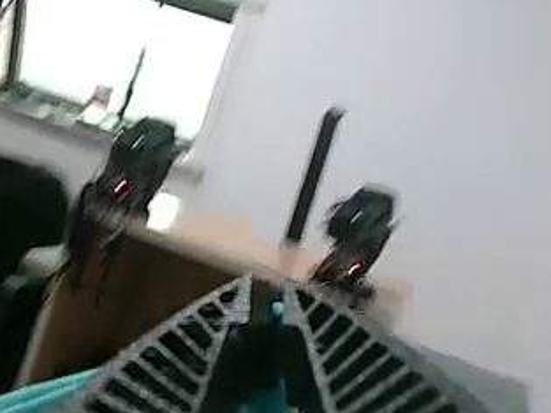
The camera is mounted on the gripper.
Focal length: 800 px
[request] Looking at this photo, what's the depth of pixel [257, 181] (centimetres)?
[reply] Somewhere near 231.7 cm.
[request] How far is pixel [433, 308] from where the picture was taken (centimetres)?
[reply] It's about 217.5 cm away.
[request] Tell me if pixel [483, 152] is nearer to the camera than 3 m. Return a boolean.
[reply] true
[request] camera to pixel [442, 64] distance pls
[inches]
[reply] 84.6 in.
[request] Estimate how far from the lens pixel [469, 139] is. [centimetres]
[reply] I'd say 213.8 cm.
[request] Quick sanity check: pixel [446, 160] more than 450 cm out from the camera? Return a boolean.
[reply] false
